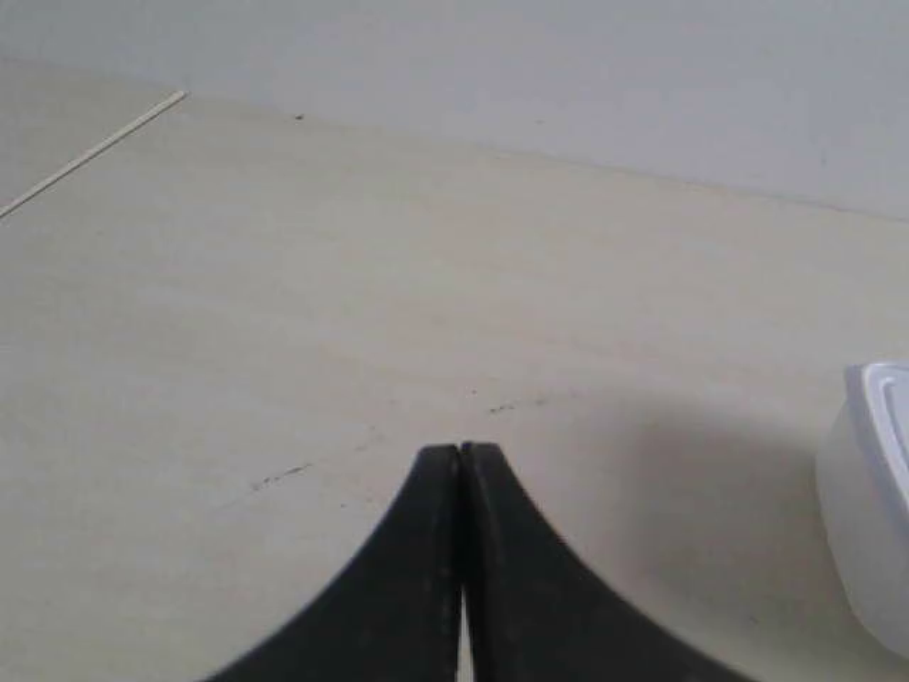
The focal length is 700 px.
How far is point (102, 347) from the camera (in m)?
0.38
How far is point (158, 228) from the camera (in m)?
0.48
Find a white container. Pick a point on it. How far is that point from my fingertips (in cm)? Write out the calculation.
Where the fingertips would meet: at (461, 496), depth ≈ 12.0 cm
White container: at (862, 553), depth ≈ 32.5 cm
Ahead = object depth - fingertip depth = 32.5 - 12.0 = 20.5 cm
Right of the fingertips ≈ 18.8 cm
Down from the fingertips ≈ 8.0 cm
Total distance = √(ahead² + right² + down²) = √(20.5² + 18.8² + 8.0²) = 28.9 cm
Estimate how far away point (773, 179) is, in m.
0.63
